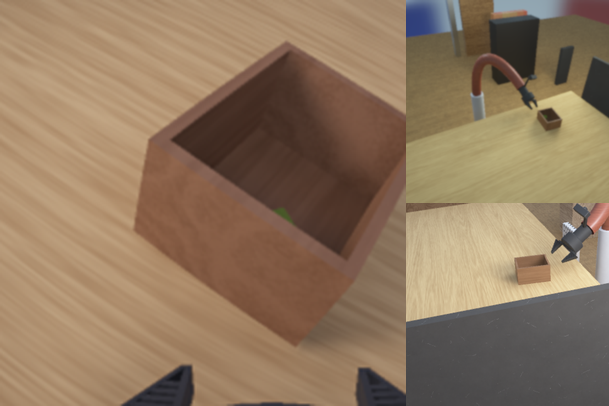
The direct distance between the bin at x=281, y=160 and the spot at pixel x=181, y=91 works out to 8.3 cm.
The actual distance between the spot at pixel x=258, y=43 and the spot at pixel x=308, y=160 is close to 13.1 cm.
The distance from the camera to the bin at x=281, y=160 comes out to 30.1 cm.
